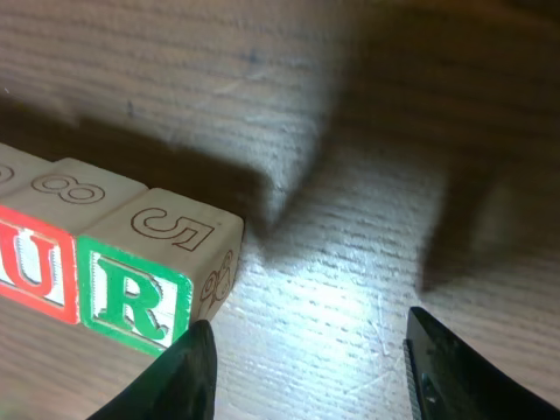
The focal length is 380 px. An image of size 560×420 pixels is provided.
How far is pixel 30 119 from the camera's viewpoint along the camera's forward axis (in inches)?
4.61

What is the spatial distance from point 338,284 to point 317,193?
29 millimetres

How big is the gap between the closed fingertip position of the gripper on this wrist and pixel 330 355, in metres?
0.031

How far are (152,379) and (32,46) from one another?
9.5 cm

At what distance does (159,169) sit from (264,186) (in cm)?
3.2

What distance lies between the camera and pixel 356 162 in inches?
3.63

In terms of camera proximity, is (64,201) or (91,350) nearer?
(64,201)

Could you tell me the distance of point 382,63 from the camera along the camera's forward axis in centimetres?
8.1

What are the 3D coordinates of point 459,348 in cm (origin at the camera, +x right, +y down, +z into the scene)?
(3.4, 2.6, 7.0)

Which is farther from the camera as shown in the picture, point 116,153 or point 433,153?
point 116,153

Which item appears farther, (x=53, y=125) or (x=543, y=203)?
(x=53, y=125)

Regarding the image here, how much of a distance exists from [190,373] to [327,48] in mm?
76

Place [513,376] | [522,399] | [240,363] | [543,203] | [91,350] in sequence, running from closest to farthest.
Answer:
[522,399]
[543,203]
[513,376]
[240,363]
[91,350]

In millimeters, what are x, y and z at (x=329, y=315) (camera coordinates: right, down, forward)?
(15, 32, 114)

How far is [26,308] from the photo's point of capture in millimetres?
160

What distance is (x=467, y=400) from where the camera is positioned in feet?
0.201

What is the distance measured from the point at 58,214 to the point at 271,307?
6.4 centimetres

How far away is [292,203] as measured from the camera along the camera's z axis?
0.336ft

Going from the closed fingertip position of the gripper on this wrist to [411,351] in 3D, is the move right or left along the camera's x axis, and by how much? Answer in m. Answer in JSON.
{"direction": "right", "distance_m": 0.028}

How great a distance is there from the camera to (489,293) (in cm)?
9.6

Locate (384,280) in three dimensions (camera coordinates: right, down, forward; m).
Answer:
(0.029, 0.020, 0.104)

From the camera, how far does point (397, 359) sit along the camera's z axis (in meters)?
0.114

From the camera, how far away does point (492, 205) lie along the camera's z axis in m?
0.087

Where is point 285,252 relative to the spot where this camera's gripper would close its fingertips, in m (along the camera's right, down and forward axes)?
(-0.003, -0.022, 0.015)

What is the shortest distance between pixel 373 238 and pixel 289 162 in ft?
0.098

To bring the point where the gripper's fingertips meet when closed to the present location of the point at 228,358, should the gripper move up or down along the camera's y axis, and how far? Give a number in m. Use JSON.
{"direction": "down", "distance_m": 0.019}

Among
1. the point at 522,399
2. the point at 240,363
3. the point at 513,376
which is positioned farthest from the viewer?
the point at 240,363
